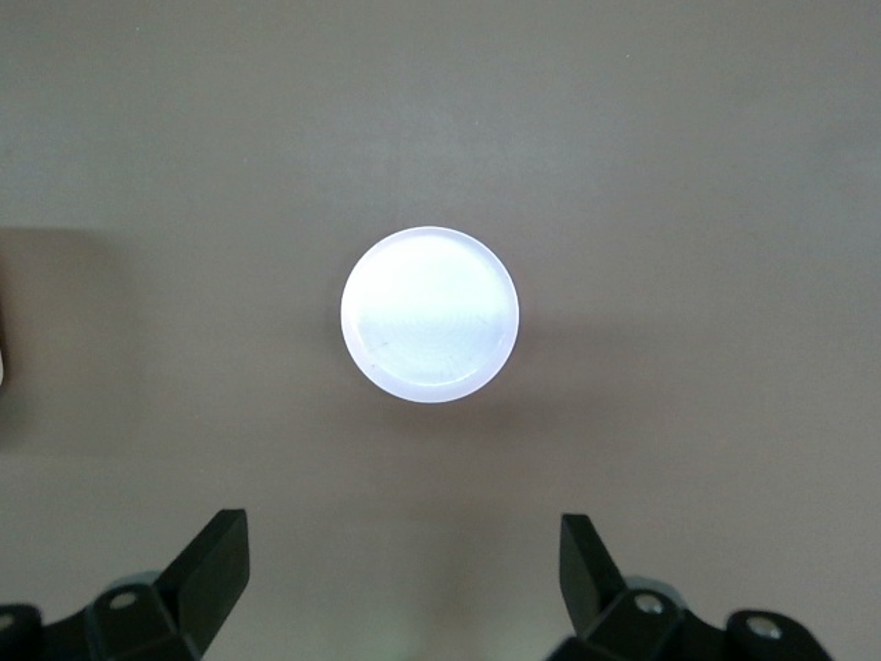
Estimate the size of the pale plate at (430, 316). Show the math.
Real size ≈ 18.5 cm
Opposite edges: (367, 252), (492, 377)
Size in the image = √((492 - 367)² + (377 - 252)²) = 177 px
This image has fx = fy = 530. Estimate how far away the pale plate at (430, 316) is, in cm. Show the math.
Distance = focal length × real size / size in the image = 530 × 18.5 / 177 = 55.4 cm
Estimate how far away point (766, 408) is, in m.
0.58
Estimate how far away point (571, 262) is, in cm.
55.8
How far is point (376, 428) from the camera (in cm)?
59.8
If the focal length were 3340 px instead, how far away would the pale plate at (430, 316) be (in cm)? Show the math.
Distance = focal length × real size / size in the image = 3340 × 18.5 / 177 = 349.1 cm
